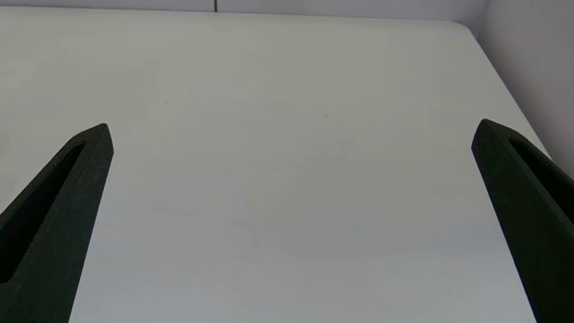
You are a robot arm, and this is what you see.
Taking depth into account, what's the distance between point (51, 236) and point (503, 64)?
64.5 centimetres.
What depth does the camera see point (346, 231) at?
38.9 centimetres.
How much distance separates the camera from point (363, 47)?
62.8 centimetres.
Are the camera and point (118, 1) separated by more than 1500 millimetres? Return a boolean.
False
